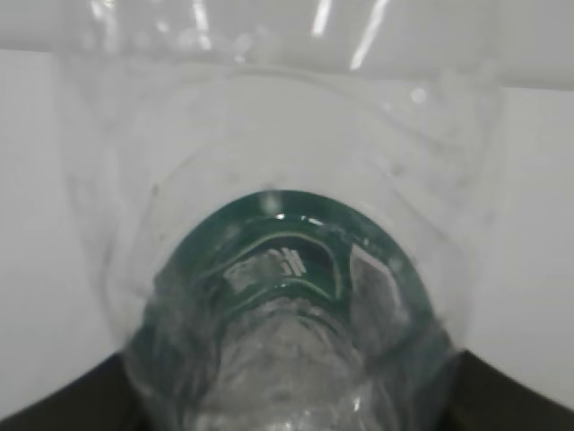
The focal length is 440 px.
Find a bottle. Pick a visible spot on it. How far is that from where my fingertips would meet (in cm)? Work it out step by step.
Where the fingertips would meet: pixel (284, 291), depth ≈ 12.1 cm
Bottle: pixel (278, 162), depth ≈ 29.5 cm
Forward = object depth - fingertip depth = 29.5 - 12.1 = 17.4 cm
Right of the fingertips ≈ -0.6 cm
Down from the fingertips ≈ -5.1 cm
Distance = √(forward² + right² + down²) = √(17.4² + (-0.6)² + (-5.1)²) = 18.1 cm
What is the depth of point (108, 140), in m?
0.293
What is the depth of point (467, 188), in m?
0.255
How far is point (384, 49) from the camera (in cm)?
36.6
